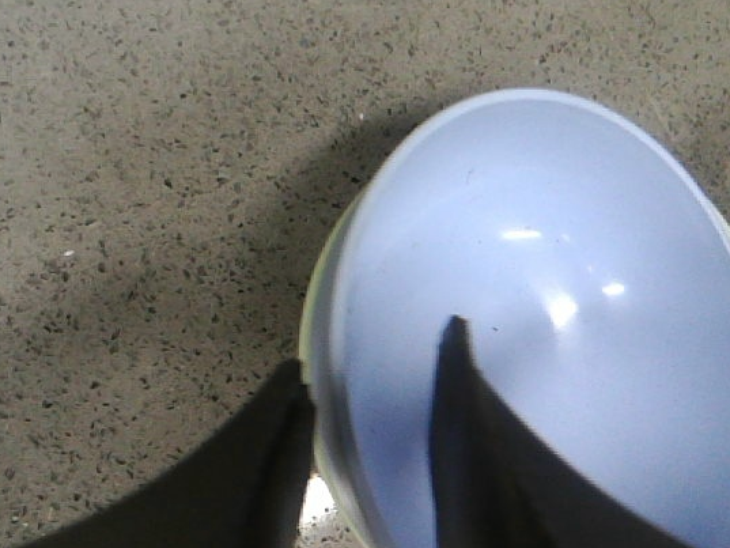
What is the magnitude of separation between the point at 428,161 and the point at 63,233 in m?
0.113

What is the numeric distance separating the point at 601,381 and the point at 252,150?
0.141 meters

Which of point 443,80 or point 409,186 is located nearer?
point 409,186

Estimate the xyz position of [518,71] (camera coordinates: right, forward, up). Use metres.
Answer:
(0.056, 0.241, 0.073)

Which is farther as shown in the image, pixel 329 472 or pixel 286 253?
pixel 286 253

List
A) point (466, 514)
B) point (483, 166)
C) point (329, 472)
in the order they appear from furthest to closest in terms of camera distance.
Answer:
point (483, 166)
point (329, 472)
point (466, 514)

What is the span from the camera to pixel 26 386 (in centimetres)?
19.7

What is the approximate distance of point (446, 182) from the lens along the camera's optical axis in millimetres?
177

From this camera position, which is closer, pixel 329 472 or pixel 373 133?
pixel 329 472

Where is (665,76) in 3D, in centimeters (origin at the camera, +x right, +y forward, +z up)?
(11.5, 25.4, 7.6)

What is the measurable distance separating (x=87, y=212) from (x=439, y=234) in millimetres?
106

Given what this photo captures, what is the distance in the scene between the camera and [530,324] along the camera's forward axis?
22.5 cm

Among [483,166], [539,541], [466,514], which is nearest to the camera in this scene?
[539,541]

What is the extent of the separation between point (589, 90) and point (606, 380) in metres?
0.106

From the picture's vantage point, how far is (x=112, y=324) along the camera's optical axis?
203 millimetres

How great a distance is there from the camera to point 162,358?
8.08 inches

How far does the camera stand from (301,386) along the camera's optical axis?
0.101m

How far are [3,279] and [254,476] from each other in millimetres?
155

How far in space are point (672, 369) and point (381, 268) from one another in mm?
108

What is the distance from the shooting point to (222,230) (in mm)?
213

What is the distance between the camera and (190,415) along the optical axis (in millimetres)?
205

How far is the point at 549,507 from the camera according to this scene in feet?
0.235

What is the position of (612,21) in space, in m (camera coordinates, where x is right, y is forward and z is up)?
(0.094, 0.252, 0.096)
